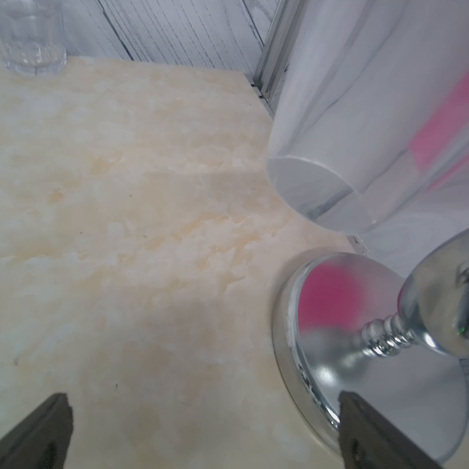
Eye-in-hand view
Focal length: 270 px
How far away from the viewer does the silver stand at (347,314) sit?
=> about 20.0 cm
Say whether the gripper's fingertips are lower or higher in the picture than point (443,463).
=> higher
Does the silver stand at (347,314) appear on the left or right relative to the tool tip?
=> right
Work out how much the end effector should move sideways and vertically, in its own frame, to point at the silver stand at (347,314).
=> right: 10.3 cm, then down: 4.9 cm
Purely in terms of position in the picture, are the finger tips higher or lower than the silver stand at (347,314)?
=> lower
